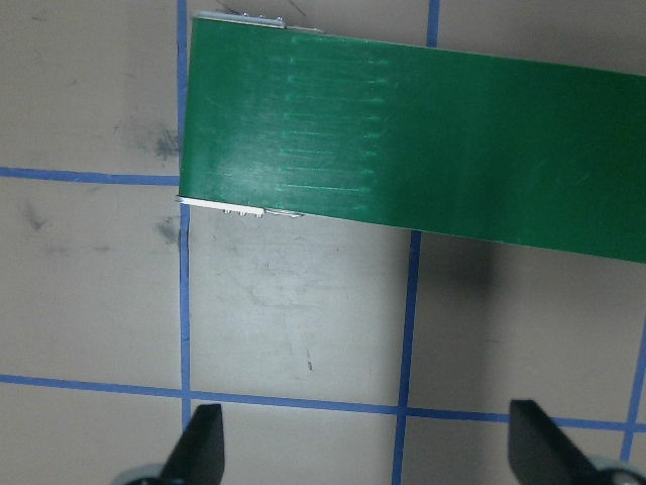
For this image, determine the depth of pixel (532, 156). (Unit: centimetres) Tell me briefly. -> About 39.1 cm.
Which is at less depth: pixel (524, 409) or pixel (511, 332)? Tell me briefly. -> Pixel (524, 409), I think.
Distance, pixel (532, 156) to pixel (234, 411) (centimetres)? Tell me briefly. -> It's about 40.4 cm.
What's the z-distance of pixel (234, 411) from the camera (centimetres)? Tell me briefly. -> Pixel (234, 411) sits about 52.5 cm away.
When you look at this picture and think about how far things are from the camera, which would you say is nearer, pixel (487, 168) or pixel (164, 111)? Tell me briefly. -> Pixel (487, 168) is closer to the camera.
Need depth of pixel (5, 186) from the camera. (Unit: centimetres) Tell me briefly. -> Close to 50.0 cm.
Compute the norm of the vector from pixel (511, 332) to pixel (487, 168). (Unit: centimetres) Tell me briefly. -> About 19.1 cm.
